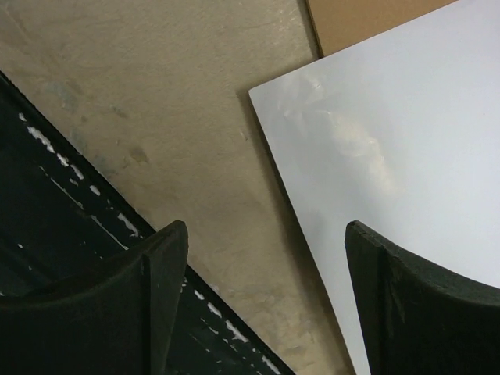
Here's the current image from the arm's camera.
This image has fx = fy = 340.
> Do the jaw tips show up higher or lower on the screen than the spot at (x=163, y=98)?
lower
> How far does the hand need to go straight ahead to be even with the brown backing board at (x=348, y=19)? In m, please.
0.09m
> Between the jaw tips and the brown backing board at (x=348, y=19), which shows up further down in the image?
the jaw tips
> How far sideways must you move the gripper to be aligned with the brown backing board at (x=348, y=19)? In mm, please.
40mm right
